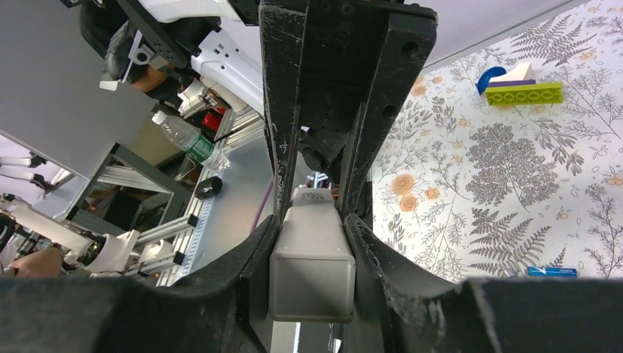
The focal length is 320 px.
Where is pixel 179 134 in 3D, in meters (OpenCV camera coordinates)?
(-0.353, -0.118, 0.828)

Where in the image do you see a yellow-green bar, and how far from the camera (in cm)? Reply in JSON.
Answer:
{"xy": [523, 94], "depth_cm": 46.0}

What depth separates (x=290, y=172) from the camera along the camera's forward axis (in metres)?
0.17

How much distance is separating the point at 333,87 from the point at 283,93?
0.121ft

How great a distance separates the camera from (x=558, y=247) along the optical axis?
0.35 m

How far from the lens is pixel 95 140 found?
6.584 feet

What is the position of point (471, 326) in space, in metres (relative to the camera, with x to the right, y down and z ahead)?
(0.016, 0.015, 0.032)

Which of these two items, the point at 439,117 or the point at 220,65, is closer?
the point at 220,65

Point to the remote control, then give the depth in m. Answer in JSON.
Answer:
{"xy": [311, 258], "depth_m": 0.104}

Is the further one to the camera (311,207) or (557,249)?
(557,249)

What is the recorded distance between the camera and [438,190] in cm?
47.8

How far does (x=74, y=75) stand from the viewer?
1930 mm

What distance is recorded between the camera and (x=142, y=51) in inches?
29.50

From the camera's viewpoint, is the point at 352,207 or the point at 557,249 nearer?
the point at 352,207

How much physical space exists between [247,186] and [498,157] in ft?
1.81

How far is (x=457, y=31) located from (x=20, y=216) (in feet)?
3.74

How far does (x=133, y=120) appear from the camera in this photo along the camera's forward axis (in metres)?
2.20

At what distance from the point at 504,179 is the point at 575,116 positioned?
0.409 feet

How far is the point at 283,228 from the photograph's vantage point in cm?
13.1
